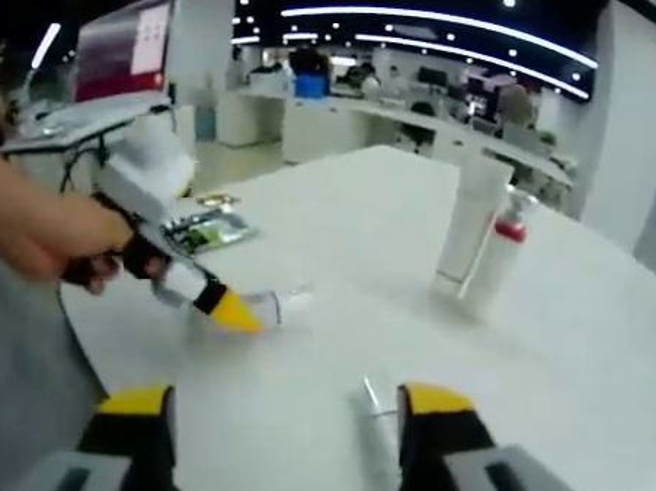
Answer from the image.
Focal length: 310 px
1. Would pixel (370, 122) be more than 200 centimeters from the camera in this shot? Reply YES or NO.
YES.
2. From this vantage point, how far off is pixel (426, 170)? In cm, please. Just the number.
92.6
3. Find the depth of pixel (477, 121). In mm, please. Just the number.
3095
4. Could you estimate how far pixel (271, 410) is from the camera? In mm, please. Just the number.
215
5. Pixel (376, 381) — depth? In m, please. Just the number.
0.254
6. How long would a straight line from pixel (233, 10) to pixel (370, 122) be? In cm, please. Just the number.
304.4
